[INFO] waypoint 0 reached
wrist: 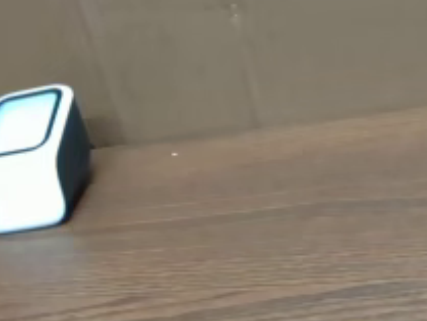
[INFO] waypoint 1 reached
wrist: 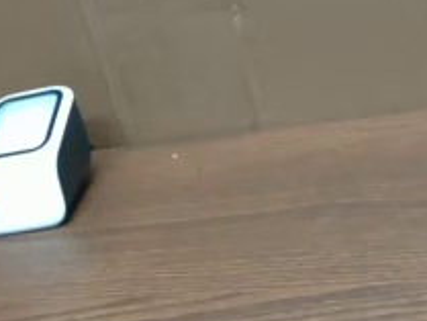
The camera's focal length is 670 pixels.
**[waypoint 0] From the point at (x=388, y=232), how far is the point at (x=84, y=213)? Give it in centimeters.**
27.0

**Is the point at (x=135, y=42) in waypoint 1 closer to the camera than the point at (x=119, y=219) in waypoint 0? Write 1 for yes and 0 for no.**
0

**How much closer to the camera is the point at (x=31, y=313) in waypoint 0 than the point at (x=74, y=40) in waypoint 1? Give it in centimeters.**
20.5

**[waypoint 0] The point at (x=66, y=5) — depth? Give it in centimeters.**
65.3

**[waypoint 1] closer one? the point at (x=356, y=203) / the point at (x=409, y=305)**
point at (x=409, y=305)

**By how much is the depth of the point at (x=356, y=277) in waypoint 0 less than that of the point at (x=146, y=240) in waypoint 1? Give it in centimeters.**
10.7

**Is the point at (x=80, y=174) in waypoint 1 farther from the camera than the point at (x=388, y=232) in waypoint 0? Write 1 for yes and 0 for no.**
1

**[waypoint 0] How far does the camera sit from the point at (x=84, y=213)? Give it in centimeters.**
58.4

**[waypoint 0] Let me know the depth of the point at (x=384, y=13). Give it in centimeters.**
57.7

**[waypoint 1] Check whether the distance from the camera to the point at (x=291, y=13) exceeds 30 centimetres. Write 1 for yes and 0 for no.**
1

